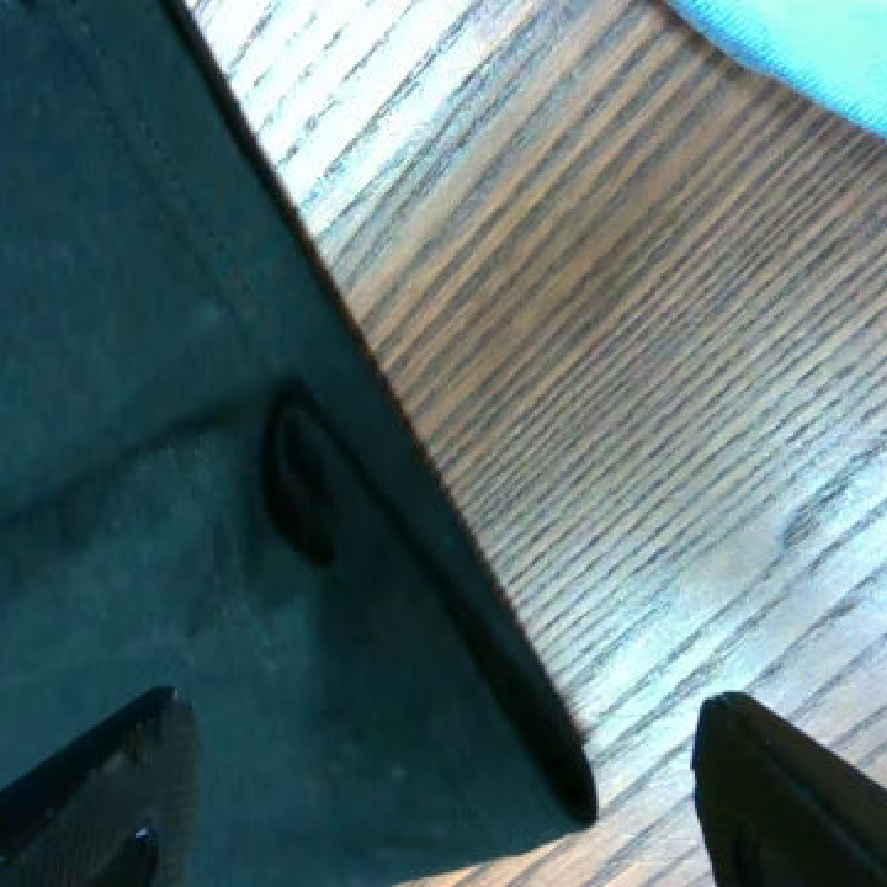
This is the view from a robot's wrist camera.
the dark fabric at (x=3, y=324) left or right of hand: left
fingertip plane to the dark fabric at (x=3, y=324) (mm): 71
